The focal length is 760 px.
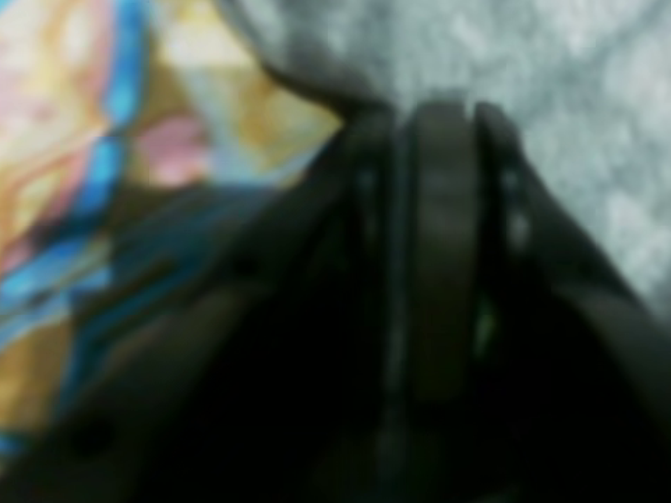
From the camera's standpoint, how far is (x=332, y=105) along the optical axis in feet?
0.345

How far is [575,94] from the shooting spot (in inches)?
4.16

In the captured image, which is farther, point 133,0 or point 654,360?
point 133,0

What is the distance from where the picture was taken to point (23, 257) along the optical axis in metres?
0.109

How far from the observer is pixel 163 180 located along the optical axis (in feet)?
0.357

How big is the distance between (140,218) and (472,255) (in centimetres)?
4.7

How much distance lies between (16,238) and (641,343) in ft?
0.270

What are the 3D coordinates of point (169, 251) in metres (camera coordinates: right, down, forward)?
(-0.022, 0.000, 0.109)

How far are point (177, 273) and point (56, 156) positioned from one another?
0.023 metres

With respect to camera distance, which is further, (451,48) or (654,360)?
(451,48)

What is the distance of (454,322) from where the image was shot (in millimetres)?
95

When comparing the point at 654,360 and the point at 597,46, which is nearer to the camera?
the point at 654,360

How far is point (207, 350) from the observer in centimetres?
7.6

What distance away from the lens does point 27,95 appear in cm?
10.9

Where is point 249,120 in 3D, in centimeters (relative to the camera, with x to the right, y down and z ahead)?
(-1.2, -1.9, 10.9)

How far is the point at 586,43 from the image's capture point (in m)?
0.105

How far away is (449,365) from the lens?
0.097 m

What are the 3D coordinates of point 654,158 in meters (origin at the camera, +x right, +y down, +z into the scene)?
(0.048, -0.014, 0.108)

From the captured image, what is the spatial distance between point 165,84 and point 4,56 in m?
0.022

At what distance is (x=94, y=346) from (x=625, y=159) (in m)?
0.079
